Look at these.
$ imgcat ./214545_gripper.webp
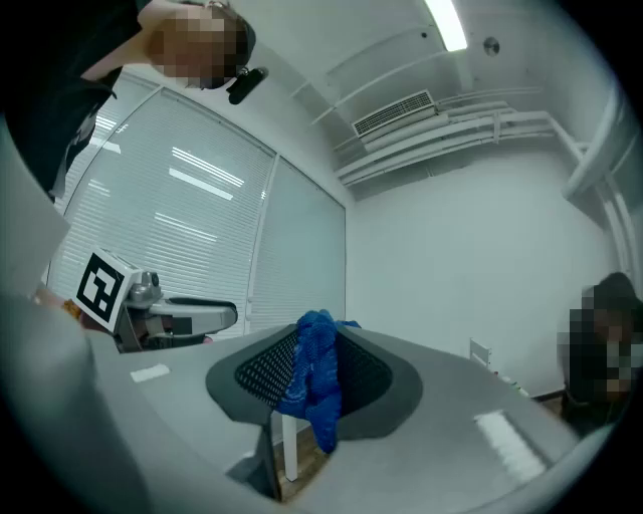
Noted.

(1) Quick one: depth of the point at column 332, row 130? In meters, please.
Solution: 1.86 m.
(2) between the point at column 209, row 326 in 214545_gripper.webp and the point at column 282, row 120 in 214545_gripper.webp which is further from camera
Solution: The point at column 282, row 120 in 214545_gripper.webp.
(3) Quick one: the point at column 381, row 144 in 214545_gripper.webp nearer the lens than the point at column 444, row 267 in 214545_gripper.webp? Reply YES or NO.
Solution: NO.
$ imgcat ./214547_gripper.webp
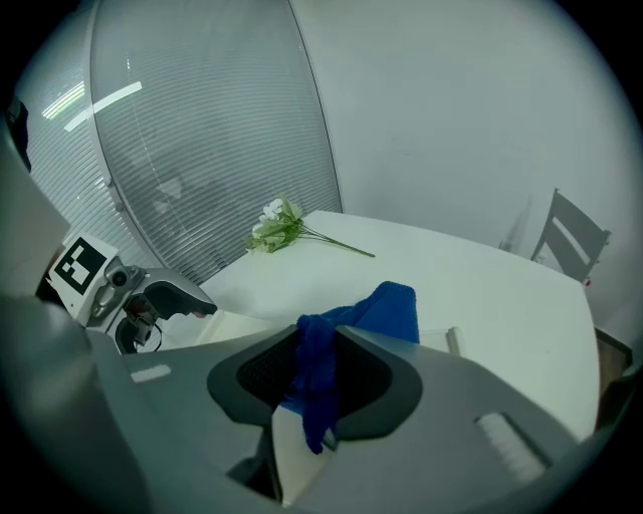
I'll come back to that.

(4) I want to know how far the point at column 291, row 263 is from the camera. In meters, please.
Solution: 0.33 m.
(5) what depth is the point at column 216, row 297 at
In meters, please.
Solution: 0.29 m.
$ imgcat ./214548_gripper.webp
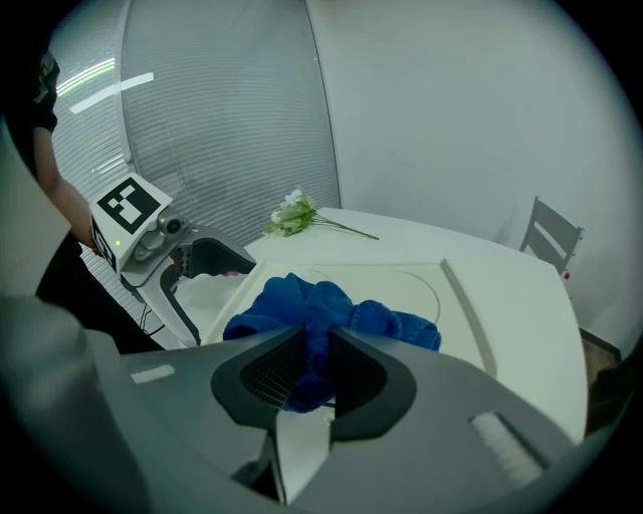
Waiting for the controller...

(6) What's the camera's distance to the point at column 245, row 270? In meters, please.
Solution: 0.20 m.
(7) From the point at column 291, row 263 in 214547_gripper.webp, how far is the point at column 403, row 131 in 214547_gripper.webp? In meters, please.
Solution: 0.85 m.
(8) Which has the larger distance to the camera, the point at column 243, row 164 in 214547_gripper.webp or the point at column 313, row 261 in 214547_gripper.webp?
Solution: The point at column 243, row 164 in 214547_gripper.webp.
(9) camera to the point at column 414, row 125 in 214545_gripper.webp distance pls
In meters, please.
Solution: 1.16 m.
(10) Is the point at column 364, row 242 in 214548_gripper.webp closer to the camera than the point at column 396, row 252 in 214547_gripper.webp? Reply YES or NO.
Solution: NO.
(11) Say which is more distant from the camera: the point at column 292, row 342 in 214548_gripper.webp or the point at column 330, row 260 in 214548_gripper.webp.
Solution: The point at column 330, row 260 in 214548_gripper.webp.
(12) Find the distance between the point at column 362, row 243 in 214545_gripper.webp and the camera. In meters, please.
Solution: 1.89 m.
